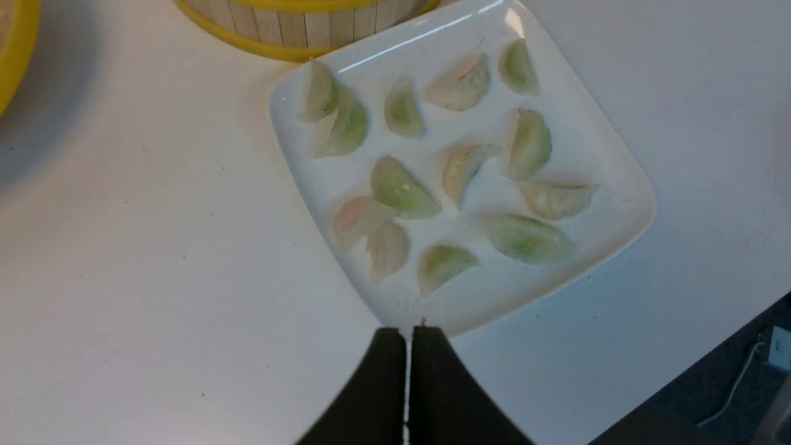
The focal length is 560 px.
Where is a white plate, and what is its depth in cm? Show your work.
Location: (437, 41)
Edge pixels: (386, 31), (536, 299)
Size in pixels = √((536 - 386)² + (299 - 31)²) = 307 px
Physical size ≈ 23.3 cm
Depth = focal length × physical size / size in pixels = 560 × 23.3 / 307 = 42.5 cm
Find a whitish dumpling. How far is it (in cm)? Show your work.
Location: (446, 260)
Edge pixels: (418, 277), (464, 249)
Size in pixels = √((464 - 418)² + (277 - 249)²) = 54 px
Physical size ≈ 3.8 cm
Depth = focal length × physical size / size in pixels = 560 × 3.8 / 54 = 39.4 cm
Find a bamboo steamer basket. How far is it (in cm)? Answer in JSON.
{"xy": [287, 29], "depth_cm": 40.5}
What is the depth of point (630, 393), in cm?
38.5
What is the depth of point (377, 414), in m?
0.081
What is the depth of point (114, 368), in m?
0.357
